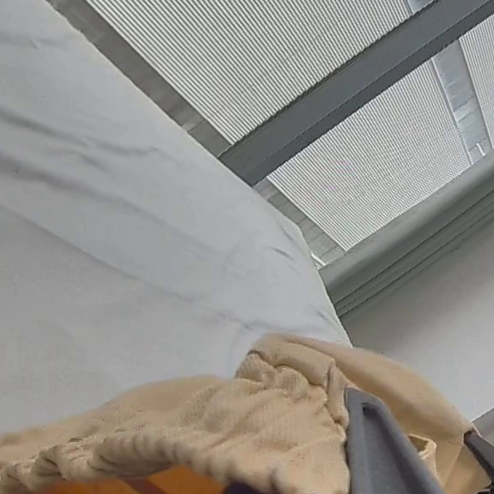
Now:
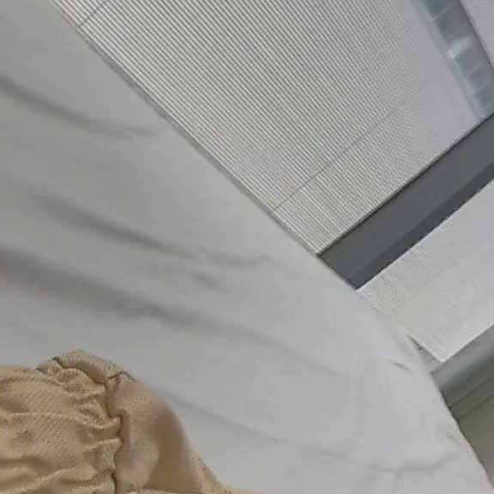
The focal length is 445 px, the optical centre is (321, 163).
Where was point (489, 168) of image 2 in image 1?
[375, 82]
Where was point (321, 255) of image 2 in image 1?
[223, 152]
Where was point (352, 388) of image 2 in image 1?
[219, 256]
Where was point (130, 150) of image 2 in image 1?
[38, 57]
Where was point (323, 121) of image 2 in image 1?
[223, 31]
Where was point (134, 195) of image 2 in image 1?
[37, 94]
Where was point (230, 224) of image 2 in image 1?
[124, 119]
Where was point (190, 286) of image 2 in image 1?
[77, 163]
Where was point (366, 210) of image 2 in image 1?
[264, 114]
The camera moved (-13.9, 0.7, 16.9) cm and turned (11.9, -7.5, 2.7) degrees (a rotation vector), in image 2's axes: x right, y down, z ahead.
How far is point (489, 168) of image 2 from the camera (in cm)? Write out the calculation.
In image 1: (375, 82)
Lens distortion: too large to triangulate
Depth ≈ 132.2 cm
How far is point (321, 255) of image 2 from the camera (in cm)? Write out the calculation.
In image 1: (223, 152)
Lens distortion: small
Without the rotation = (223, 152) rotated by (-11.9, 7.5, -2.7) degrees = (283, 248)
Shift in x = 283 - 321 = -38 px
Pixels from centre = 283 - 321 = -38 px
Depth = (focal length × move right - pixels from centre × move ahead) / shift = (445 × (-13.9) - (-38) × 16.9) / (-38) = (-6185.5 - (-642.2)) / (-38) = -5543.3 / (-38) = 145.9 cm
